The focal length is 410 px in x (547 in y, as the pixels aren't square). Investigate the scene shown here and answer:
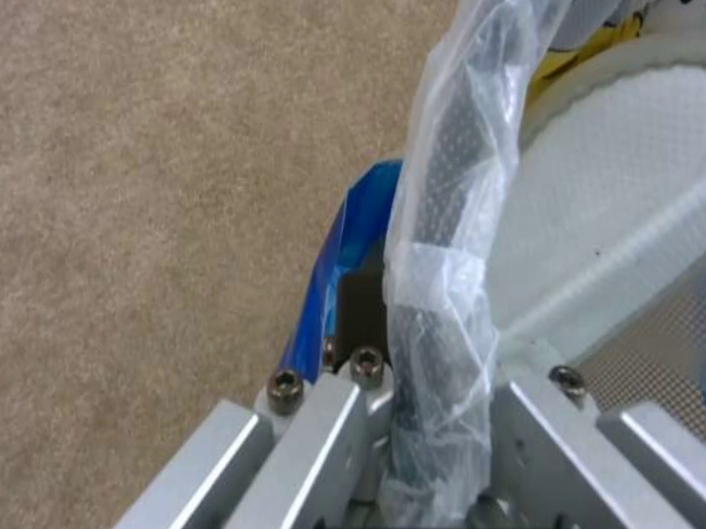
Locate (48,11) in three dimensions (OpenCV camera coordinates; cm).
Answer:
(-30.0, -18.8, 40.4)

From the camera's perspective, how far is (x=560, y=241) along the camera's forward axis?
0.160 m

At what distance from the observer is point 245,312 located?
37.6 centimetres

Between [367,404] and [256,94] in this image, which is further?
[256,94]

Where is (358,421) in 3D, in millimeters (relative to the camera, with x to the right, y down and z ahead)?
(1, 25, 88)

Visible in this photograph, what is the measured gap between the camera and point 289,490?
0.216ft

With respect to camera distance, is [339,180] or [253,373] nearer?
[253,373]

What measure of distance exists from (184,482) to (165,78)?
1.365 feet

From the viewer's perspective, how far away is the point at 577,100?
0.498 ft

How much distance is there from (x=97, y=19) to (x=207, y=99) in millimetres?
126

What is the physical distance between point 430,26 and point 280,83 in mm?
197

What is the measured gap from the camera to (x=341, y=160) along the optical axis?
0.432 metres

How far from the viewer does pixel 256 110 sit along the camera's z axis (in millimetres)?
425

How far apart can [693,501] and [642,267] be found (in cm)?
10.4

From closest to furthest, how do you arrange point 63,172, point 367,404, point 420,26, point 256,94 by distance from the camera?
point 367,404
point 63,172
point 256,94
point 420,26

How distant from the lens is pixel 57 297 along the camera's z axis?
1.137 feet

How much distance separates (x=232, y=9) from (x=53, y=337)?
301 millimetres

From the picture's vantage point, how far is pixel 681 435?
0.241ft

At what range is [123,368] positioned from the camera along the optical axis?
1.129 feet

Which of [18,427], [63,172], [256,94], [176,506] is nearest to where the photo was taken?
[176,506]

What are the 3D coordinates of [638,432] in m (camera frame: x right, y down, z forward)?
(0.053, 0.024, 0.075)

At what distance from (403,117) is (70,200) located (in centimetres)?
33.5

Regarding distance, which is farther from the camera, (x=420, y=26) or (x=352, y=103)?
(x=420, y=26)
